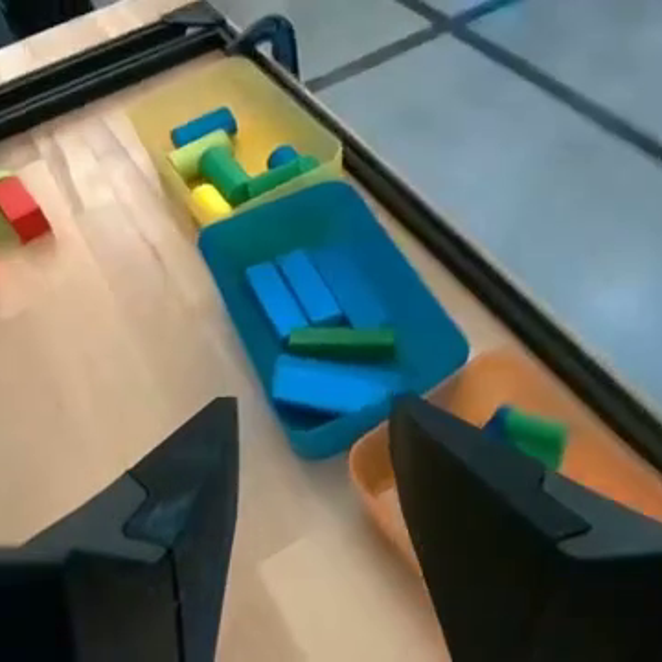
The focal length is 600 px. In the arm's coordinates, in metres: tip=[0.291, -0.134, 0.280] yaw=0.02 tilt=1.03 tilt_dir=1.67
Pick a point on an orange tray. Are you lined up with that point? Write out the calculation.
Orange tray: pixel (501, 379)
Going straight down, the gripper lands: below the picture
Offset right in the picture ~ 0.105 m
Offset up in the picture ~ 0.146 m
Picture right, in the arm's axes = (cos(yaw), sin(yaw)) = (cos(0.02), sin(0.02)) = (1.000, 0.020)
Picture up, in the arm's axes = (-sin(yaw), cos(yaw)) = (-0.020, 1.000)
Move = offset right * picture right + offset up * picture up = 0.105 * (1.000, 0.020) + 0.146 * (-0.020, 1.000) = (0.102, 0.148) m
Goal = tip + move = (0.291, -0.134) + (0.102, 0.148) = (0.393, 0.014) m
Distance to move = sqrt(0.102**2 + 0.148**2) = 0.180 m
Lined up (within 0.02 m)? 0.180 >= 0.02, so no
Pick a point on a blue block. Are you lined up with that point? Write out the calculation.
Blue block: pixel (311, 293)
Going straight down, the gripper lands: below the picture
Offset right in the picture ~ -0.006 m
Offset up in the picture ~ 0.251 m
Picture right, in the arm's axes = (cos(yaw), sin(yaw)) = (cos(0.02), sin(0.02)) = (1.000, 0.020)
Picture up, in the arm's axes = (-sin(yaw), cos(yaw)) = (-0.020, 1.000)
Move = offset right * picture right + offset up * picture up = -0.006 * (1.000, 0.020) + 0.251 * (-0.020, 1.000) = (-0.011, 0.251) m
Goal = tip + move = (0.291, -0.134) + (-0.011, 0.251) = (0.280, 0.117) m
Distance to move = sqrt((-0.011)**2 + 0.251**2) = 0.251 m
Lined up (within 0.02 m)? 0.251 >= 0.02, so no
